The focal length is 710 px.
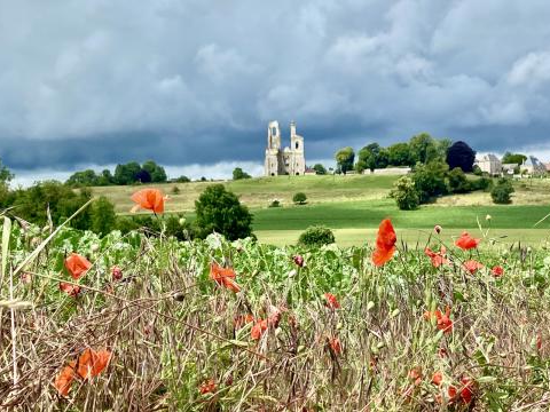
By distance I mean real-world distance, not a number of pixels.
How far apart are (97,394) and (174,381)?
0.25 metres

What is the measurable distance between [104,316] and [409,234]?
35.8m

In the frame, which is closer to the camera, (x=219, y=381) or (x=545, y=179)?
(x=219, y=381)

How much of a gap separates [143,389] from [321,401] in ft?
2.10

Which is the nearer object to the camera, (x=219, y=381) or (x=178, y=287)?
(x=219, y=381)

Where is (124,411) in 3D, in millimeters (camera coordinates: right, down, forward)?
(-505, 690, 2379)

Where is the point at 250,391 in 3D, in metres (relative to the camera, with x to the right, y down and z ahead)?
(-0.08, 0.60, 2.29)

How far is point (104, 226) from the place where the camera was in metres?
29.7

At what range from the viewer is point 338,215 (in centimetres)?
5542

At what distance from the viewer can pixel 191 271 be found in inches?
160

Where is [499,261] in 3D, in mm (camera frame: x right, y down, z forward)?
(2104, 522, 6600)

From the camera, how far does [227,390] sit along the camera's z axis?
251cm

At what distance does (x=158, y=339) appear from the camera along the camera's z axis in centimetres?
295

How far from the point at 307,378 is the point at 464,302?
6.67ft

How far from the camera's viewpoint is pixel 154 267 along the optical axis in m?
3.74

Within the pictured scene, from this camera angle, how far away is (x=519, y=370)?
8.38 ft

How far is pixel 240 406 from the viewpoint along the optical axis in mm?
2297

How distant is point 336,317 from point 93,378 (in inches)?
54.3

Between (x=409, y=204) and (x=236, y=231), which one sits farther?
(x=409, y=204)

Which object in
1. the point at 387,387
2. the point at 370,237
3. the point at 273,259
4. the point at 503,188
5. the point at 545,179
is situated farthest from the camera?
the point at 545,179

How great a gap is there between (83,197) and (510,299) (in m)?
32.9

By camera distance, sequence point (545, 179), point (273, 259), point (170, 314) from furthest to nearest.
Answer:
1. point (545, 179)
2. point (273, 259)
3. point (170, 314)

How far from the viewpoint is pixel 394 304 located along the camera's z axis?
171 inches
